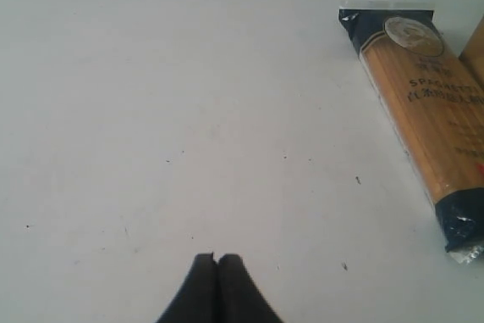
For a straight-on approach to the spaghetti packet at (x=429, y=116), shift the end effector 0.158 metres to the right and 0.002 metres up.
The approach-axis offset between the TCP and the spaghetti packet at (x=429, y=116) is 0.204 metres.
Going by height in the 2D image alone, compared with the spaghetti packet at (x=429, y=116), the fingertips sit lower.
